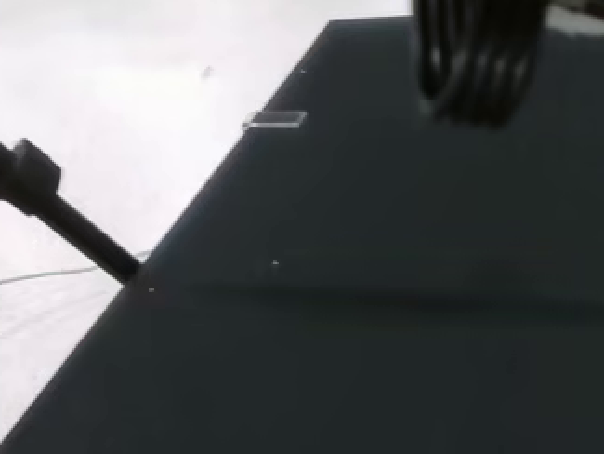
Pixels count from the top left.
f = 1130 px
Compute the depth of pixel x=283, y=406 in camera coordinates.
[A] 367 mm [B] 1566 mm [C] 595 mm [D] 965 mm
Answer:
[C] 595 mm
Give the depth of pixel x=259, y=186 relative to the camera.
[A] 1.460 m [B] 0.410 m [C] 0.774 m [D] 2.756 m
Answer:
[C] 0.774 m
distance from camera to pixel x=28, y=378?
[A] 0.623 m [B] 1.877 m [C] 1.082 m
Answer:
[B] 1.877 m
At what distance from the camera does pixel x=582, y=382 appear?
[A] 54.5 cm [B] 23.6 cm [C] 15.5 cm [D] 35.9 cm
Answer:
[A] 54.5 cm
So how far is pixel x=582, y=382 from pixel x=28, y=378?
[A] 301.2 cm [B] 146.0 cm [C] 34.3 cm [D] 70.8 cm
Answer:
[B] 146.0 cm
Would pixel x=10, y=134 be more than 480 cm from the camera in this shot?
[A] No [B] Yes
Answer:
[A] No
